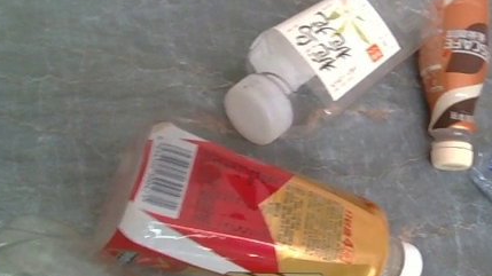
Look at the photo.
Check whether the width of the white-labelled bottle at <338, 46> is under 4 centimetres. No
